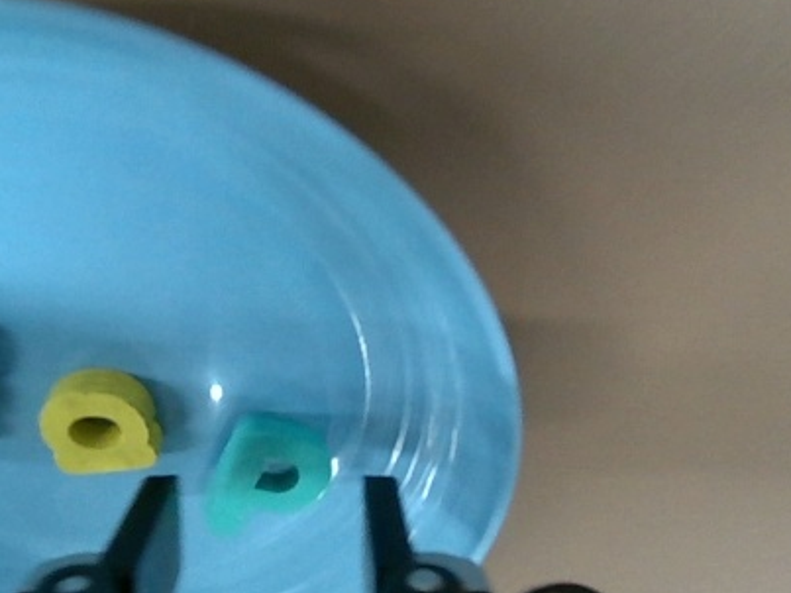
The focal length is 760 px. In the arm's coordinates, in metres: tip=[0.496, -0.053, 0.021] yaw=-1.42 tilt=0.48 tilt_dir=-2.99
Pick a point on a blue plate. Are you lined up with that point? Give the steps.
Blue plate: at (55, 171)
Going straight down, the gripper lands at: (271, 463)
Error right in the image ~ -0.038 m
Error up in the image ~ 0.072 m
Image right, in the arm's axes = (cos(yaw), sin(yaw)) = (cos(-1.42), sin(-1.42)) = (0.150, -0.989)
Image up, in the arm's axes = (-sin(yaw), cos(yaw)) = (0.989, 0.150)
Move = error right * image right + error up * image up = -0.038 * (0.150, -0.989) + 0.072 * (0.989, 0.150) = (0.066, 0.048) m
Target = tip + move = (0.496, -0.053) + (0.066, 0.048) = (0.562, -0.005) m
Distance to move = sqrt(0.066**2 + 0.048**2) = 0.082 m
Lined up (within 0.02 m)? 0.082 >= 0.02, so no
